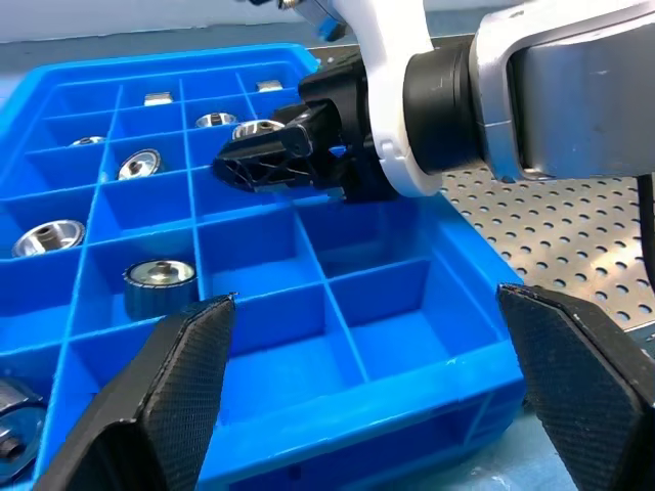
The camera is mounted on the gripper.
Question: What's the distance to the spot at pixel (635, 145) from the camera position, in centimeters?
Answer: about 11.0 cm

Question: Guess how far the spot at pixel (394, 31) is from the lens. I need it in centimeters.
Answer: about 13.8 cm

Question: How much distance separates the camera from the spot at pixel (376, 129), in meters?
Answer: about 0.142 m

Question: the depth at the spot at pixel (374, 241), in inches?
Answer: about 9.5 in

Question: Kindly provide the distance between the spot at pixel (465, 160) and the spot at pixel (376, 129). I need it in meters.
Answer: about 0.033 m

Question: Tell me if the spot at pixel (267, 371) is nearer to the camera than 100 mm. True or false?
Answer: false

